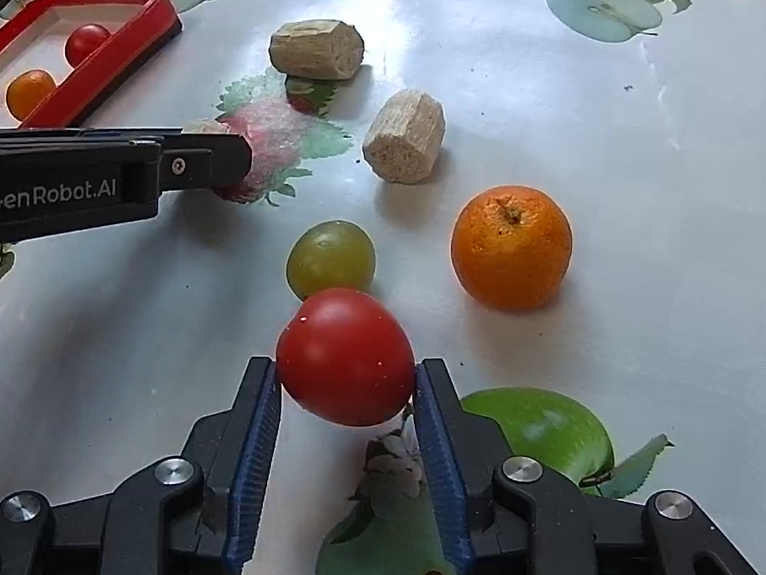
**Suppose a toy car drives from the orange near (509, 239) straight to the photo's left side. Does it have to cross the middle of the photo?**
Yes

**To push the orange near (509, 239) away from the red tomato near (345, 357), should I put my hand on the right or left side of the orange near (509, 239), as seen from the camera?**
Left

